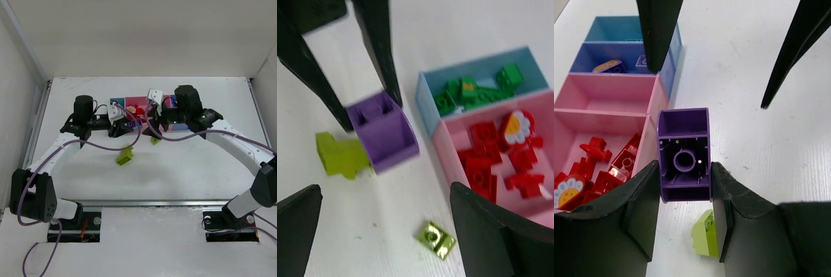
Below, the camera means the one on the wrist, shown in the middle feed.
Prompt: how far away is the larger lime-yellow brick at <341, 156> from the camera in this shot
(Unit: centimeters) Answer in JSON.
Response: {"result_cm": 32.4}

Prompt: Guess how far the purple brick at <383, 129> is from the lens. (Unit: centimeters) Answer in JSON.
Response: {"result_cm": 15.7}

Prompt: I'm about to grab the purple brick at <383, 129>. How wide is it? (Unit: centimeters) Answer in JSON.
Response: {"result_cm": 3.1}

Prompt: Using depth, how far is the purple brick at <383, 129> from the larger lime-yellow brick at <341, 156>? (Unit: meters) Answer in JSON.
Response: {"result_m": 0.179}

